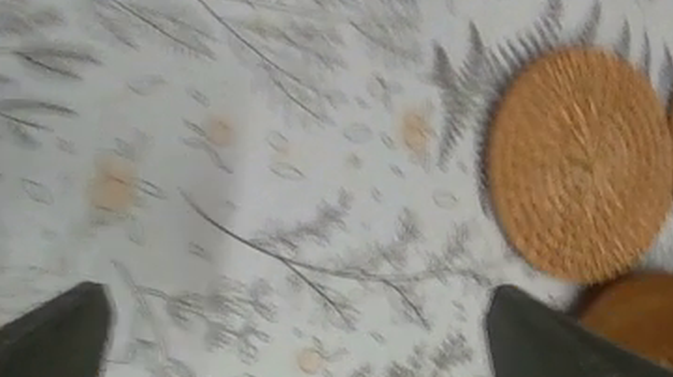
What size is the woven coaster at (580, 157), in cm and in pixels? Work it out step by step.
Actual size ~ 9.7 cm
Edges: (578, 49), (578, 280)
Size in the image = 280 - 49 = 231 px
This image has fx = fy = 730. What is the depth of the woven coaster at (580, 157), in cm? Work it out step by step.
Distance = focal length * actual size / size in the image = 730 * 9.7 / 231 = 30.7 cm
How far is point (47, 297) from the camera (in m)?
0.23
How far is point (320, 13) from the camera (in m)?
0.27
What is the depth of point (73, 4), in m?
0.24
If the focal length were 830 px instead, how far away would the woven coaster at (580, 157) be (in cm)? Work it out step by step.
Distance = focal length * actual size / size in the image = 830 * 9.7 / 231 = 34.9 cm
